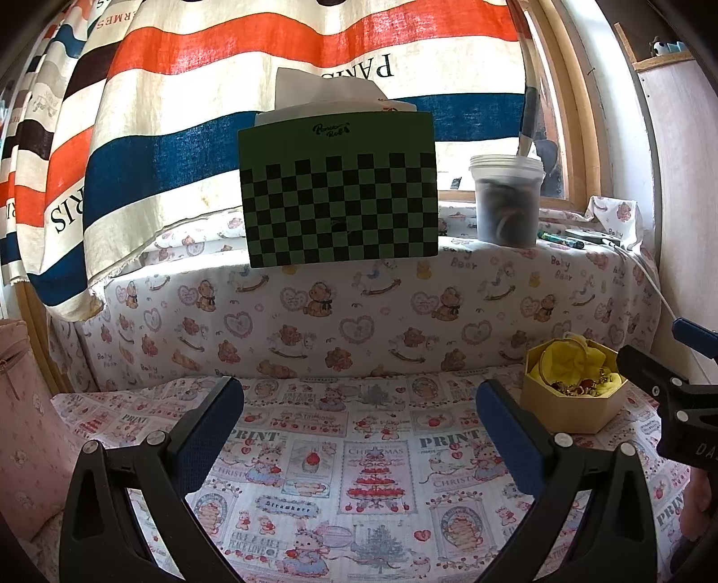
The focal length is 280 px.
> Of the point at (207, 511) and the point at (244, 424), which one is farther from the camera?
point at (244, 424)
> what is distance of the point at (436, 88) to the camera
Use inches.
9.8
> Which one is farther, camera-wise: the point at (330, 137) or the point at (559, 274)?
point at (559, 274)
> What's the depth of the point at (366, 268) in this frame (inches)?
10.5
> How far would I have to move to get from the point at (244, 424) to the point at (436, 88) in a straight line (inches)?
16.7
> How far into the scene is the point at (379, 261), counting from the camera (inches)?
10.4
